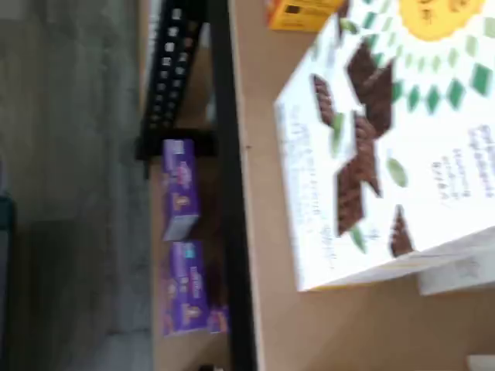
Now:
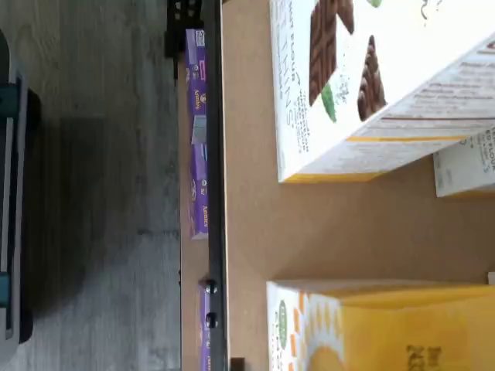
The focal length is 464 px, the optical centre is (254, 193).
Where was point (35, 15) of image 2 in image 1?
[8, 123]
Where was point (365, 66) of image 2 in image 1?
[395, 223]
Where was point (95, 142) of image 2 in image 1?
[65, 243]
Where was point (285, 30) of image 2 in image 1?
[304, 175]
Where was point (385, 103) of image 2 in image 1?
[414, 249]
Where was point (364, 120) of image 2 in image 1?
[396, 257]
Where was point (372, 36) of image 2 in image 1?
[399, 205]
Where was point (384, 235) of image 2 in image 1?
[386, 332]
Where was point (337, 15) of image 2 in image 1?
[363, 182]
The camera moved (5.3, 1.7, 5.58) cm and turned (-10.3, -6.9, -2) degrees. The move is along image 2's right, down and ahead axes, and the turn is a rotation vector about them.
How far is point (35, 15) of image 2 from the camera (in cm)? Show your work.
Match in image 1: (8, 123)
Lens distortion: small
Without the rotation = (8, 123) rotated by (10.3, 6.9, 2) degrees = (71, 33)
Disparity in x = 71 - 35 = 36 px
Pixels from centre = 71 - 254 = -183 px
Depth = (focal length * move right - pixels from centre * move ahead) / disparity = (464 * 5.3 - (-183) * 5.58) / 36 = (2459.2 - (-1021.14)) / 36 = 3480.34 / 36 = 96.7 cm
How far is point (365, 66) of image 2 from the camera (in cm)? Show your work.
Match in image 1: (395, 223)
Lens distortion: small
Without the rotation = (395, 223) rotated by (10.3, 6.9, 2) degrees = (460, 145)
Disparity in x = 460 - 365 = 95 px
Pixels from centre = 460 - 254 = 206 px
Depth = (focal length * move right - pixels from centre * move ahead) / disparity = (464 * 5.3 - 206 * 5.58) / 95 = (2459.2 - 1149.48) / 95 = 1309.72 / 95 = 13.8 cm
